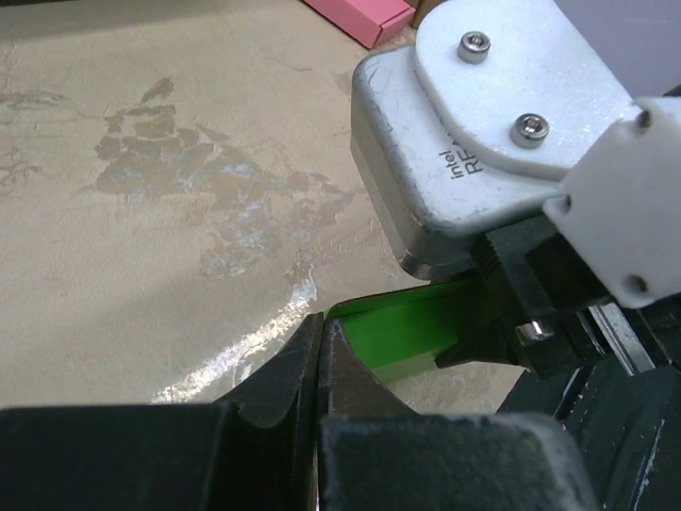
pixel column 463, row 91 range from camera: 0.071 m
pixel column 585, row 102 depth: 0.069 m
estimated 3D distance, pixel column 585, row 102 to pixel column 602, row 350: 0.064 m
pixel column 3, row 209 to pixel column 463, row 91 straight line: 0.258 m
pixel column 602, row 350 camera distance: 0.103 m
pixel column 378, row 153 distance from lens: 0.076 m
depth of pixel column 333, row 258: 0.287 m
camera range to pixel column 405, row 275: 0.303 m
